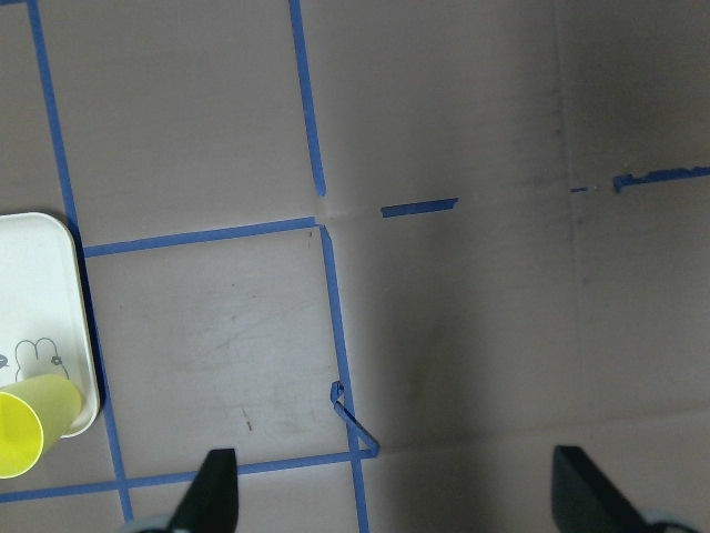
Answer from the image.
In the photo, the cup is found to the left of the gripper.
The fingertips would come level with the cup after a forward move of 11 inches.
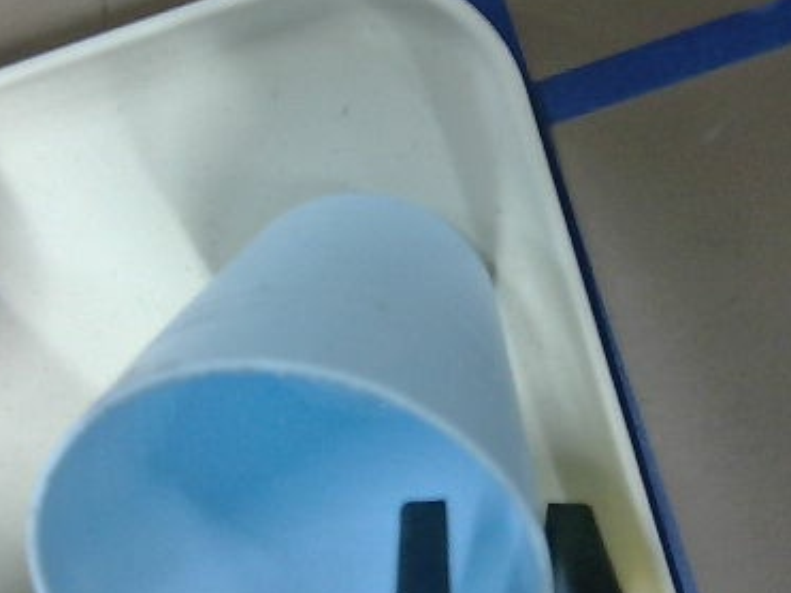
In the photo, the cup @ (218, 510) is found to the left of the gripper.
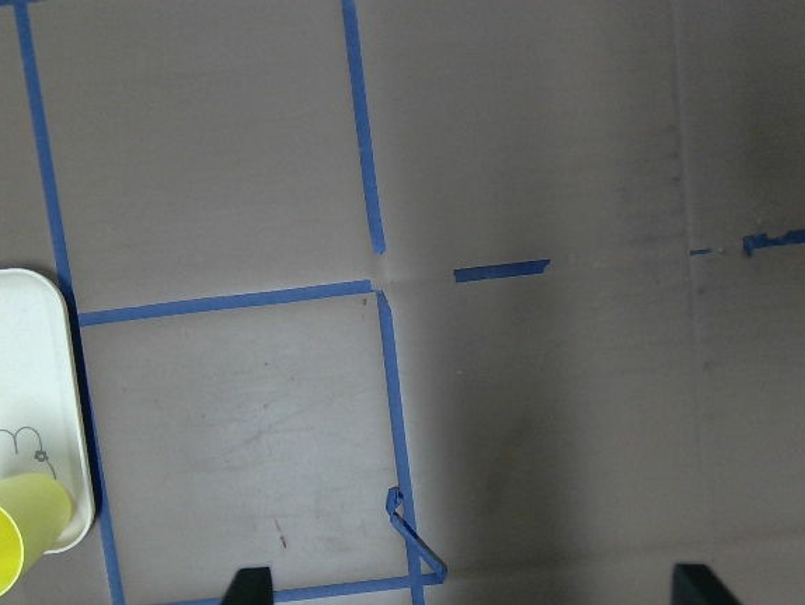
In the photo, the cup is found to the left of the gripper.
